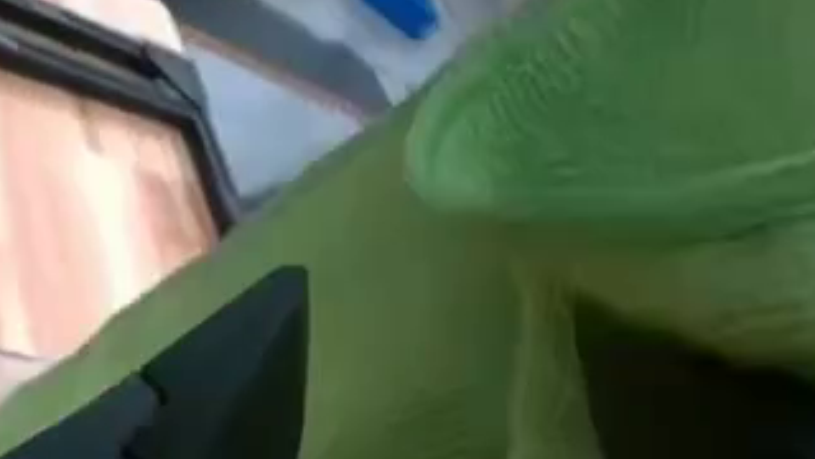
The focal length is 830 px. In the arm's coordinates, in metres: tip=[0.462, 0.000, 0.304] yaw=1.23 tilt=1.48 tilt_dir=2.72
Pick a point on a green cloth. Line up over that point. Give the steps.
Green cloth: at (811, 113)
Spot straight below the gripper: below the picture
Gap right in the picture ≈ 0.007 m
Gap up in the picture ≈ -0.005 m (measured parallel to the ground, though from here the point appears above the landing spot)
Picture right, in the arm's axes = (cos(yaw), sin(yaw)) = (cos(1.23), sin(1.23)) = (0.334, 0.942)
Picture up, in the arm's axes = (-sin(yaw), cos(yaw)) = (-0.942, 0.334)
Move = gap right · picture right + gap up · picture up = 0.007 · (0.334, 0.942) + (-0.005) · (-0.942, 0.334) = (0.007, 0.005) m
Goal = tip + move = (0.462, 0.000) + (0.007, 0.005) = (0.469, 0.005) m
Distance to move = √(0.007² + 0.005²) = 0.009 m
Lined up already (within 0.02 m)? 0.009 < 0.02, so yes
